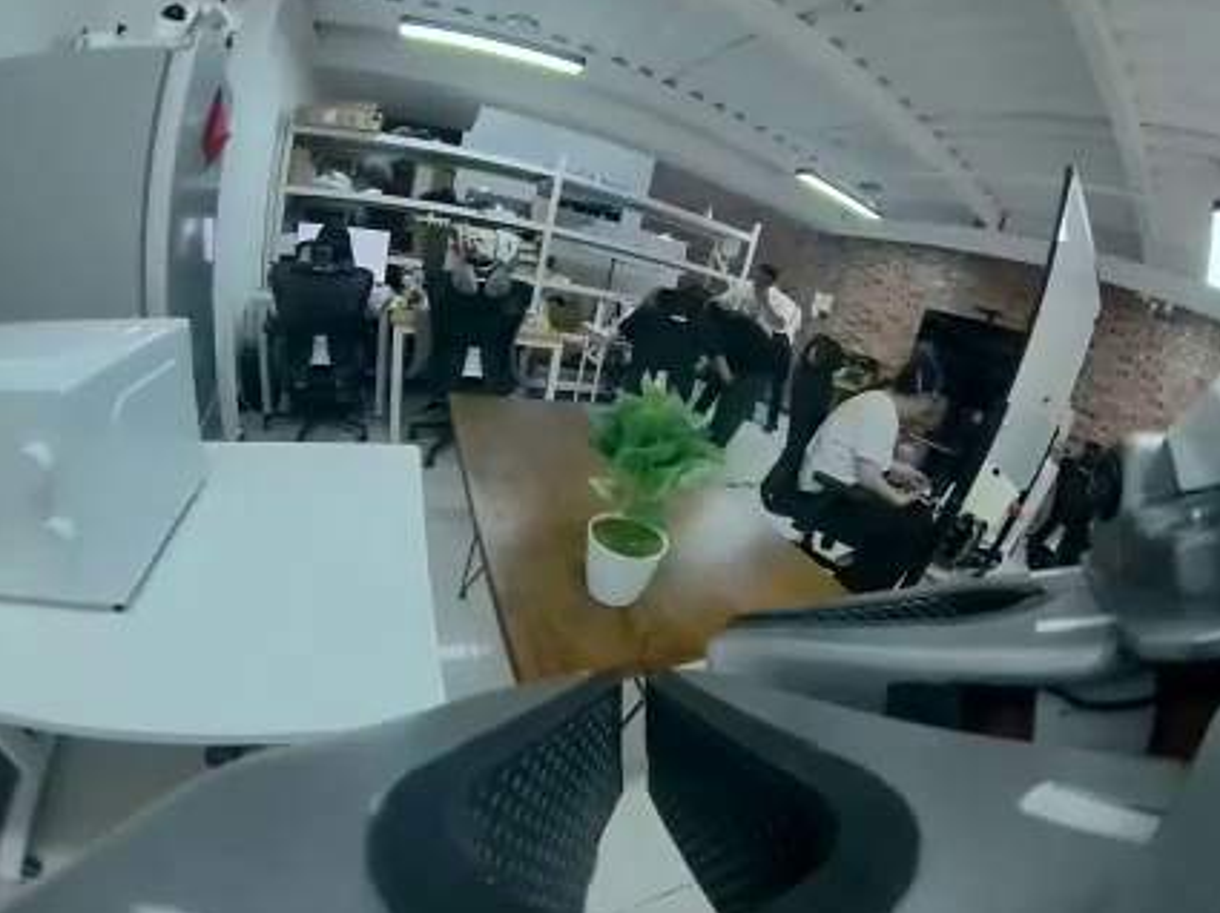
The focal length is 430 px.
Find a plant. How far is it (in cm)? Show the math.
Pixel: (650, 443)
Opposite edges: (606, 412), (679, 485)
Span in pixels = √((679 − 606)² + (485 − 412)²) = 103 px
True span ≈ 12.6 cm
Depth = focal length × true span ÷ span in pixels = 430 × 12.6 ÷ 103 = 52.6 cm
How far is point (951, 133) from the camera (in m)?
2.374
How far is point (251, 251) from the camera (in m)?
1.984
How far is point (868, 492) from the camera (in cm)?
166.2
